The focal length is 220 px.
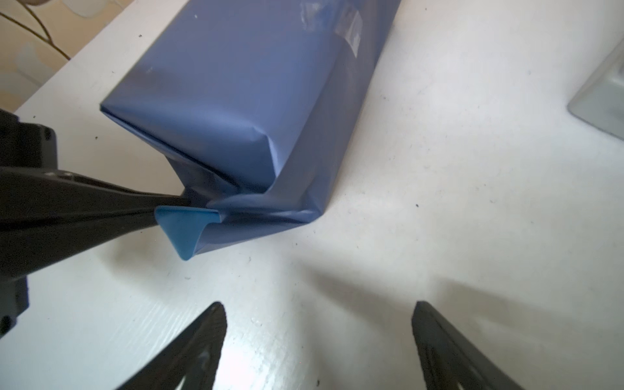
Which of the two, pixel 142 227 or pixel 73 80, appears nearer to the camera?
pixel 142 227

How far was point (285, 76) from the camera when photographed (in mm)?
98

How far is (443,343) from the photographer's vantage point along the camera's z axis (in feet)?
0.255

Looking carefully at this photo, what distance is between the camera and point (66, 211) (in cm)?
10.6

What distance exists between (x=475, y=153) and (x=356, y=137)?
3.05 inches

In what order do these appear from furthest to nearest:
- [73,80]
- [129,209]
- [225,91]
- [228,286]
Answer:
[73,80], [228,286], [129,209], [225,91]

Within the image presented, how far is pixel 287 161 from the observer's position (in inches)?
3.70

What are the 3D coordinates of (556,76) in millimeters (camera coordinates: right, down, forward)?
(158, -71, 145)

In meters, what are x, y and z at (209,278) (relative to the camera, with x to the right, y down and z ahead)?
(-0.076, 0.058, 0.152)

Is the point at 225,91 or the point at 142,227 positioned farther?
the point at 142,227

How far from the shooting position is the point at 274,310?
0.132 metres

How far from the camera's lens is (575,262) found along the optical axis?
0.345ft

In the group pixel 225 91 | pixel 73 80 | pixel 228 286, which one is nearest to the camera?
pixel 225 91

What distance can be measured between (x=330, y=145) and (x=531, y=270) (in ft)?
0.388

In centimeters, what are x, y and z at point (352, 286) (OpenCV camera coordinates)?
(1.9, 5.3, 12.7)

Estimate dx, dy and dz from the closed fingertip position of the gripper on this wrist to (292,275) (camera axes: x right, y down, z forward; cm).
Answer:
(-1.6, 0.0, 4.3)

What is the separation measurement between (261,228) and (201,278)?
2.37 inches

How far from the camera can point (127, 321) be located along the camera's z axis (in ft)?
0.508

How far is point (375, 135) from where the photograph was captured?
0.162 m

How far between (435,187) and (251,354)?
144 mm

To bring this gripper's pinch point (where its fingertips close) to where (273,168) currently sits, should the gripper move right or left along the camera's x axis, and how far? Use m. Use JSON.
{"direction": "left", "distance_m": 0.020}

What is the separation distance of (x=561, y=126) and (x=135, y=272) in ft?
1.012

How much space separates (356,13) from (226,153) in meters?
0.101

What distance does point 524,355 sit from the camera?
0.319ft

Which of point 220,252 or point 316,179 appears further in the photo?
point 220,252

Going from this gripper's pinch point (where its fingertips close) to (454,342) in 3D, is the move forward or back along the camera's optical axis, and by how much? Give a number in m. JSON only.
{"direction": "back", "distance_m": 0.020}

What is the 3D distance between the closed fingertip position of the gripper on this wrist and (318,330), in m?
0.036
